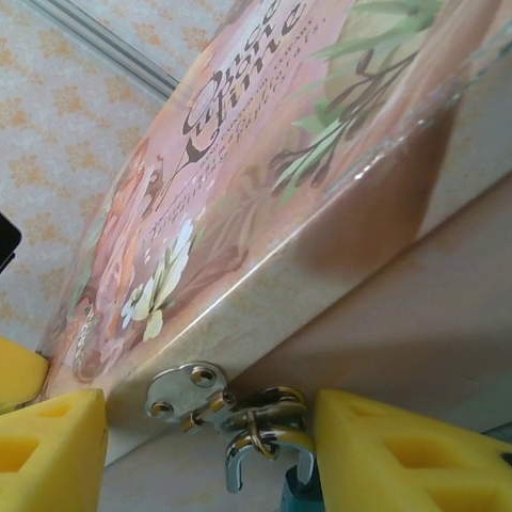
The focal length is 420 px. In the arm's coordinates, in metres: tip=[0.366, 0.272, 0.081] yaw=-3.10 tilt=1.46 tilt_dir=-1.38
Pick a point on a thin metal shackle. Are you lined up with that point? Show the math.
Thin metal shackle: at (265, 436)
Spot straight below the gripper: (211, 409)
Offset right in the picture ≈ 0.008 m
Offset up in the picture ≈ -0.007 m
Picture right, in the arm's axes = (cos(yaw), sin(yaw)) = (cos(-3.10), sin(-3.10)) = (-0.999, -0.042)
Picture up, in the arm's axes = (-sin(yaw), cos(yaw)) = (0.042, -0.999)
Move = offset right · picture right + offset up · picture up = 0.008 · (-0.999, -0.042) + (-0.007) · (0.042, -0.999) = (-0.008, 0.007) m
Target = tip + move = (0.366, 0.272) + (-0.008, 0.007) = (0.358, 0.279) m
Length of the move = √((-0.008)² + 0.007²) = 0.011 m
Lined up (within 0.02 m)? 0.011 < 0.02, so yes
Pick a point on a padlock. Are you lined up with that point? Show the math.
Padlock: at (300, 493)
Spot straight below the gripper: (211, 409)
Offset right in the picture ≈ -0.006 m, after correcting for the viewing angle (in raw pixels, the point is right of the landing spot)
Offset up in the picture ≈ -0.008 m
Picture right, in the arm's axes = (cos(yaw), sin(yaw)) = (cos(-3.10), sin(-3.10)) = (-0.999, -0.042)
Picture up, in the arm's axes = (-sin(yaw), cos(yaw)) = (0.042, -0.999)
Move = offset right · picture right + offset up · picture up = -0.006 · (-0.999, -0.042) + (-0.008) · (0.042, -0.999) = (0.006, 0.008) m
Target = tip + move = (0.366, 0.272) + (0.006, 0.008) = (0.372, 0.280) m
Length of the move = √(0.006² + 0.008²) = 0.010 m
Lined up (within 0.02 m)? 0.010 < 0.02, so yes
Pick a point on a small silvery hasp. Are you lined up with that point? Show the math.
Small silvery hasp: at (185, 389)
Spot straight below the gripper: (211, 409)
Offset right in the picture ≈ 0.007 m, after correcting for the viewing angle (in raw pixels, the point is left of the landing spot)
Offset up in the picture ≈ -0.004 m
Picture right, in the arm's axes = (cos(yaw), sin(yaw)) = (cos(-3.10), sin(-3.10)) = (-0.999, -0.042)
Picture up, in the arm's axes = (-sin(yaw), cos(yaw)) = (0.042, -0.999)
Move = offset right · picture right + offset up · picture up = 0.007 · (-0.999, -0.042) + (-0.004) · (0.042, -0.999) = (-0.007, 0.004) m
Target = tip + move = (0.366, 0.272) + (-0.007, 0.004) = (0.359, 0.276) m
Length of the move = √((-0.007)² + 0.004²) = 0.008 m
Lined up (within 0.02 m)? 0.008 < 0.02, so yes
